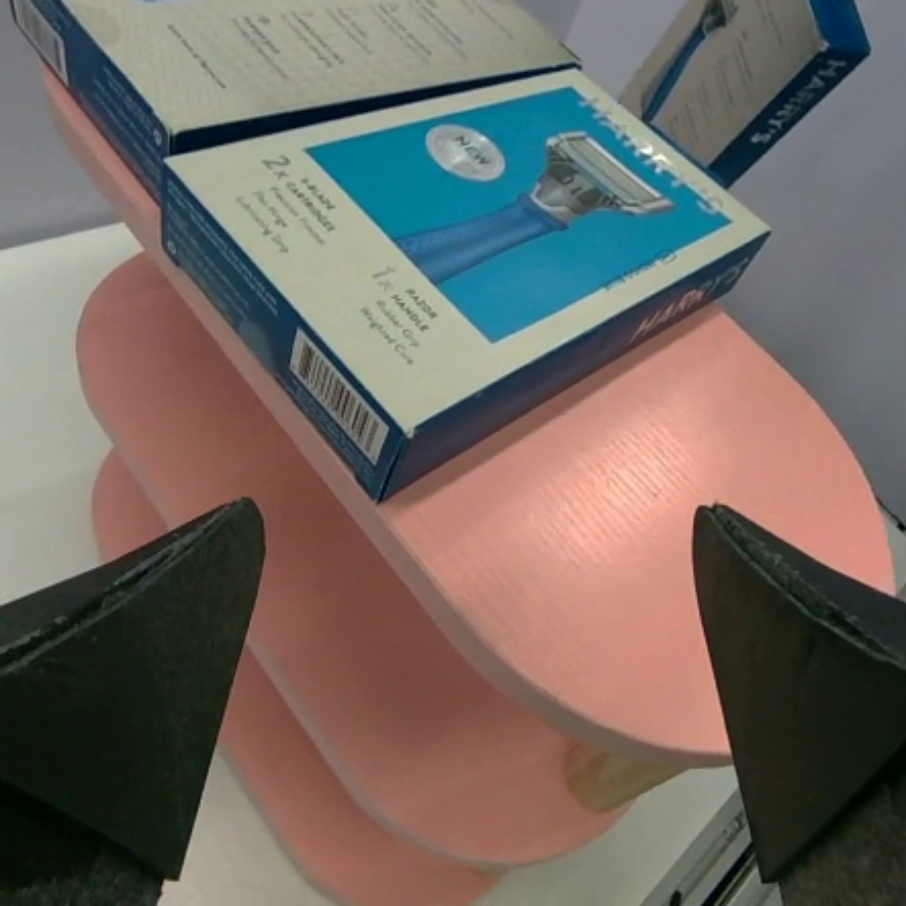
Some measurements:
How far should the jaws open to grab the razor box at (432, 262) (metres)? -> Something like 0.112 metres.
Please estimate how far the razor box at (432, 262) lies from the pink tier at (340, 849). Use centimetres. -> Straight line: 38.1 centimetres.
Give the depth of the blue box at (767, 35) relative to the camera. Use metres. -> Its depth is about 0.452 metres.
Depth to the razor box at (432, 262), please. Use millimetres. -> Approximately 235 millimetres.
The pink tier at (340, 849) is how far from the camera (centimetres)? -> Maybe 46.5 centimetres.
